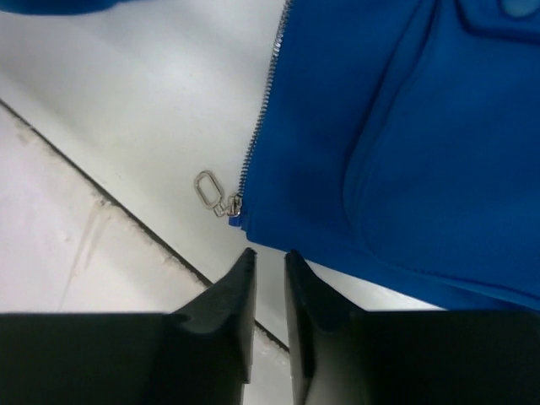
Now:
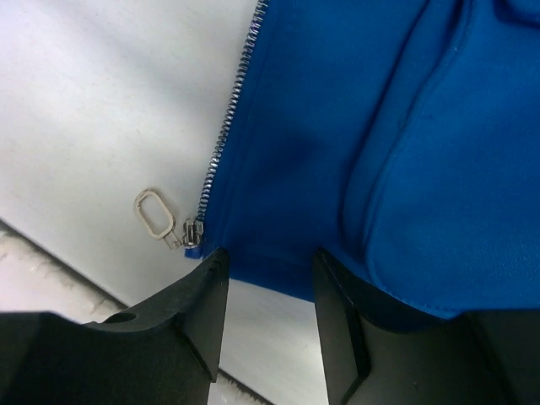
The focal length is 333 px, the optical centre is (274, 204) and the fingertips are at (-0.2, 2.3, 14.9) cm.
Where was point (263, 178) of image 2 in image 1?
[285, 165]
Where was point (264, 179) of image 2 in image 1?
[286, 166]
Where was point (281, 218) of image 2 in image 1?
[299, 196]
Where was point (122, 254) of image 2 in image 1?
[185, 220]
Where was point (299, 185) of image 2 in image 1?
[312, 170]
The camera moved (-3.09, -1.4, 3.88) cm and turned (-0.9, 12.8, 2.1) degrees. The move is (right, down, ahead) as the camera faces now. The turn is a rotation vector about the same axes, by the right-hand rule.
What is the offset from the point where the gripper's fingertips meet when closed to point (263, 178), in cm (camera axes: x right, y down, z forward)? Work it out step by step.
Same point in image 1: (285, 165)
Lens distortion: small
Corrected for the turn = (285, 165) rotated by (0.9, -12.8, -2.1) degrees = (208, 160)
Disparity in x = 208 − 263 = -55 px
Pixels from centre = 208 − 274 = -66 px
Depth = (focal length × move right − pixels from centre × move ahead) ÷ disparity = (333 × (-3.09) − (-66) × 3.88) ÷ (-55) = (-1028.97 − (-256.08)) ÷ (-55) = -772.89 ÷ (-55) = 14.1 cm
Right of the camera = (x − centre x) × depth ÷ focal length = (263 − 274) × 14.1 ÷ 333 = -0.5 cm
Down from the camera = (y − centre y) × depth ÷ focal length = (178 − 204) × 14.1 ÷ 333 = -1.1 cm
Offset = (right, down, depth) − fingertips = (-0.5, -1.1, 14.1) − (-0.2, 2.3, 14.9) = (-0.3, -3.4, -0.8) cm
Between the fingers? no
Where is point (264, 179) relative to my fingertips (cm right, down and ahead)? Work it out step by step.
Same point in image 1: (286, 166)
Lens distortion: small
Corrected for the turn = (286, 166) rotated by (0.9, -12.8, -2.1) degrees = (209, 161)
Disparity in x = 209 − 264 = -55 px
Pixels from centre = 209 − 274 = -65 px
Depth = (focal length × move right − pixels from centre × move ahead) ÷ disparity = (333 × (-3.09) − (-65) × 3.88) ÷ (-55) = (-1028.97 − (-252.2)) ÷ (-55) = -776.77 ÷ (-55) = 14.1 cm
Right of the camera = (x − centre x) × depth ÷ focal length = (264 − 274) × 14.1 ÷ 333 = -0.4 cm
Down from the camera = (y − centre y) × depth ÷ focal length = (179 − 204) × 14.1 ÷ 333 = -1.1 cm
Offset = (right, down, depth) − fingertips = (-0.4, -1.1, 14.1) − (-0.2, 2.3, 14.9) = (-0.2, -3.4, -0.8) cm
Between the fingers? no
